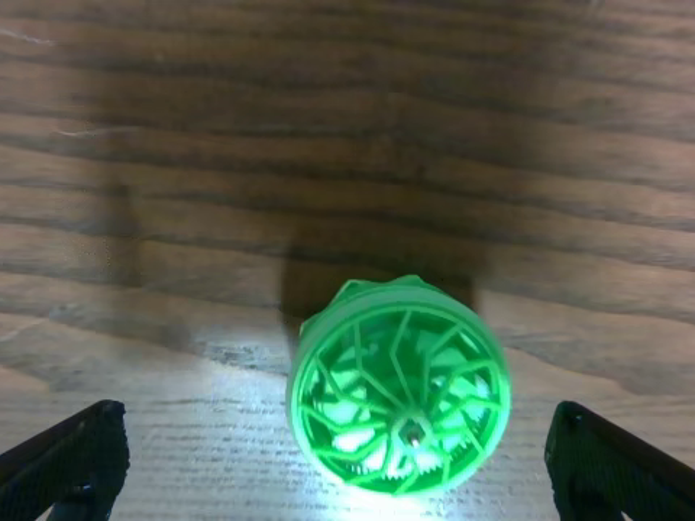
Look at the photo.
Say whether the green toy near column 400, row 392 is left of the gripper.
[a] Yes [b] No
[b]
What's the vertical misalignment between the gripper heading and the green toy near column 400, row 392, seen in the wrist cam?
0.4 cm up.
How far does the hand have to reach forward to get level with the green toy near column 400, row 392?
0.6 cm.
